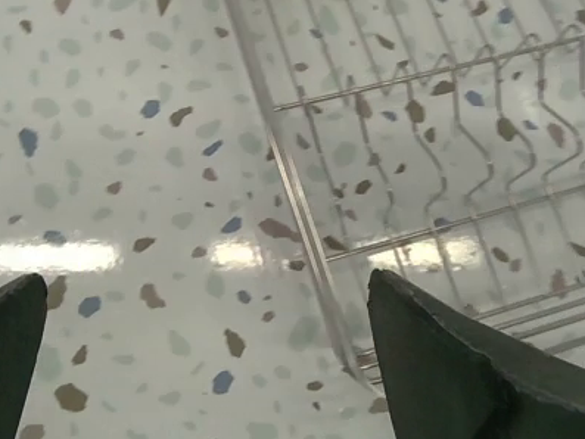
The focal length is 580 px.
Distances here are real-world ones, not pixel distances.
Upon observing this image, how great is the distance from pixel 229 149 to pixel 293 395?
173 millimetres

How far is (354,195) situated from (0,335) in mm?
323

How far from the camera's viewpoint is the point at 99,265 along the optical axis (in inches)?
14.85

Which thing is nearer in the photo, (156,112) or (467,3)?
(156,112)

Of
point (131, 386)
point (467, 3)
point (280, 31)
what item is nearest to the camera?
point (131, 386)

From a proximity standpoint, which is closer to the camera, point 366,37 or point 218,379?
point 218,379

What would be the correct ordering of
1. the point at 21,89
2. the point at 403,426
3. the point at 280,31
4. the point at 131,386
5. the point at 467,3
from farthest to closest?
the point at 467,3, the point at 280,31, the point at 21,89, the point at 131,386, the point at 403,426

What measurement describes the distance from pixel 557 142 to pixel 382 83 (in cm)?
14.3

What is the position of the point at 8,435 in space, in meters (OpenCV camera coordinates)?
(-0.060, 0.046, 0.119)

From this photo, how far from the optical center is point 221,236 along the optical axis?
0.40 m

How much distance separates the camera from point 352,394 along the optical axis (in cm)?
38.8

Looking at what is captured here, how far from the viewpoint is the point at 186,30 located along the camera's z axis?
1.389 ft

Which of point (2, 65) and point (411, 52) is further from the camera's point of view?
point (411, 52)

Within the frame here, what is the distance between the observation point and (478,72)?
456 mm

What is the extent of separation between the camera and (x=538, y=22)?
47.5cm

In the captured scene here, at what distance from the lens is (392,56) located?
44.7cm

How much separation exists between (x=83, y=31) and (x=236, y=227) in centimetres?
18.7

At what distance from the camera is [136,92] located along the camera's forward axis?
0.41m

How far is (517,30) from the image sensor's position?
470 mm

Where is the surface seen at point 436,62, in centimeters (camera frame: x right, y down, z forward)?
(11.2, -12.2, 45.2)

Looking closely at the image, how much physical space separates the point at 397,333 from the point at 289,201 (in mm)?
284

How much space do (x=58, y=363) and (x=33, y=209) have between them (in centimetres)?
10.3

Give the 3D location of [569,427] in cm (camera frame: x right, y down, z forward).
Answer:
(3.0, 2.2, 6.6)
